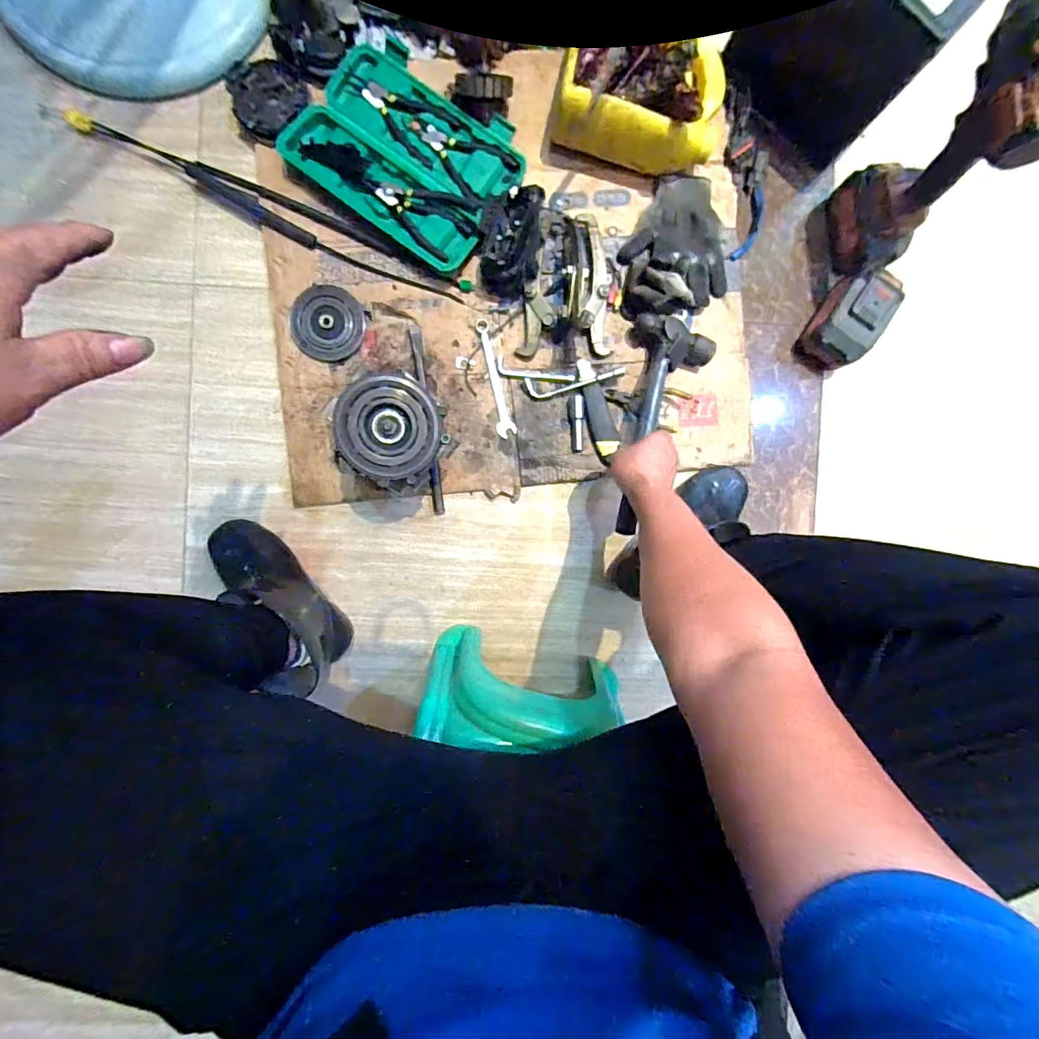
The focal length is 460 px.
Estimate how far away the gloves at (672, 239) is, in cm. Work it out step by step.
Edge pixels: (671, 176), (671, 312)
True size parallel to the image plane ≈ 19.3 cm
Size in the image = 312 − 176 = 136 px
Depth = focal length × true size / size in the image = 460 × 19.3 / 136 = 65.3 cm
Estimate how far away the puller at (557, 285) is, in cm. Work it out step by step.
Edge pixels: (568, 214), (566, 350)
True size parallel to the image plane ≈ 18.6 cm
Size in the image = √((568 − 566)² + (350 − 214)²) = 136 px
Depth = focal length × true size / size in the image = 460 × 18.6 / 136 = 62.9 cm
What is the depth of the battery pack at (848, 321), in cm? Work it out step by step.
Edge pixels: (886, 271), (817, 369)
True size parallel to the image plane ≈ 17.2 cm
Size in the image = √((886 − 817)² + (369 − 271)²) = 120 px
Depth = focal length × true size / size in the image = 460 × 17.2 / 120 = 65.9 cm
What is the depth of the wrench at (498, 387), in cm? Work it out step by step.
Edge pixels: (481, 319), (508, 440)
True size parallel to the image plane ≈ 18.2 cm
Size in the image = √((508 − 481)² + (440 − 319)²) = 124 px
Depth = focal length × true size / size in the image = 460 × 18.2 / 124 = 67.5 cm
